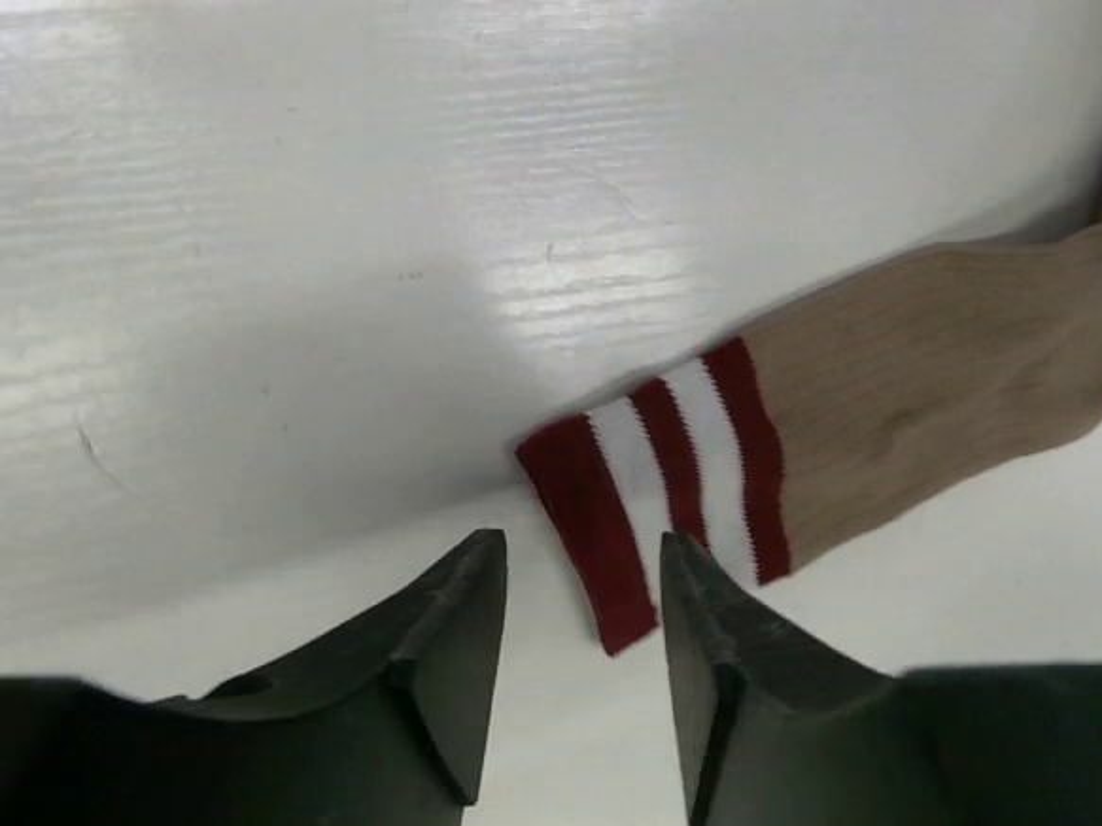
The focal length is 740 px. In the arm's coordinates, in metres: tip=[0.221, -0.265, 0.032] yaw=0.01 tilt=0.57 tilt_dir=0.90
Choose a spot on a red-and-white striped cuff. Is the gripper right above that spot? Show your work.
Red-and-white striped cuff: pixel (690, 439)
Where the gripper would land: (550, 499)
Offset right in the image ~ 0.035 m
Offset up in the image ~ 0.008 m
Image right, in the arm's axes = (cos(yaw), sin(yaw)) = (cos(0.01), sin(0.01)) = (1.000, 0.010)
Image up, in the arm's axes = (-sin(yaw), cos(yaw)) = (-0.010, 1.000)
Move = offset right * image right + offset up * image up = 0.035 * (1.000, 0.010) + 0.008 * (-0.010, 1.000) = (0.035, 0.008) m
Target = tip + move = (0.221, -0.265) + (0.035, 0.008) = (0.256, -0.257) m
Distance to move = sqrt(0.035**2 + 0.008**2) = 0.036 m
Lined up (within 0.02 m)? 0.036 >= 0.02, so no
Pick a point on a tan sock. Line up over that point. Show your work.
Tan sock: pixel (955, 360)
Where the gripper would land: (550, 499)
Offset right in the image ~ 0.108 m
Offset up in the image ~ 0.020 m
Image right, in the arm's axes = (cos(yaw), sin(yaw)) = (cos(0.01), sin(0.01)) = (1.000, 0.010)
Image up, in the arm's axes = (-sin(yaw), cos(yaw)) = (-0.010, 1.000)
Move = offset right * image right + offset up * image up = 0.108 * (1.000, 0.010) + 0.020 * (-0.010, 1.000) = (0.108, 0.021) m
Target = tip + move = (0.221, -0.265) + (0.108, 0.021) = (0.329, -0.244) m
Distance to move = sqrt(0.108**2 + 0.021**2) = 0.110 m
Lined up to begin with (within 0.02 m)? 0.110 >= 0.02, so no
